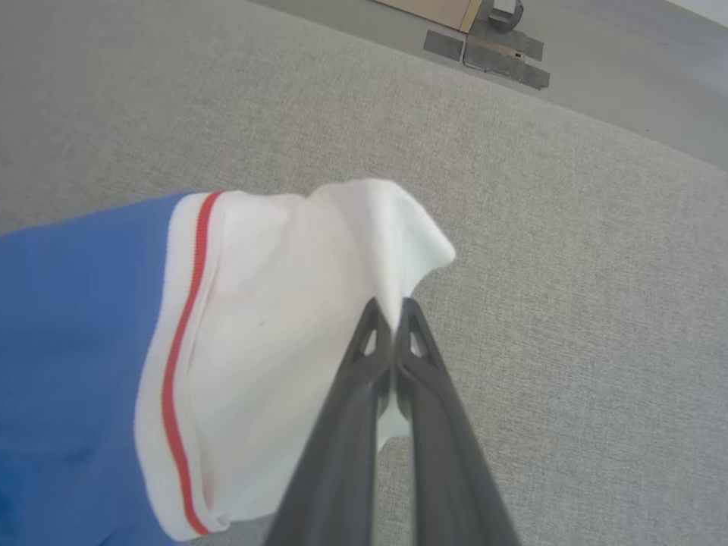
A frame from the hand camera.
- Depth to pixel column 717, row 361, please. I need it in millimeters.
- 217 mm.
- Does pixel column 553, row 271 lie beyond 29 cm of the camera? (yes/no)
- No.
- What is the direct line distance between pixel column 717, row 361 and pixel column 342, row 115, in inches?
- 10.8 in.
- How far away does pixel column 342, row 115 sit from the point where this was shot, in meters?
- 0.226 m.
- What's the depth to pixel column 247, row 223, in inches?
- 5.5 in.
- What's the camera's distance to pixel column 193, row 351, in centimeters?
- 13.6 cm.
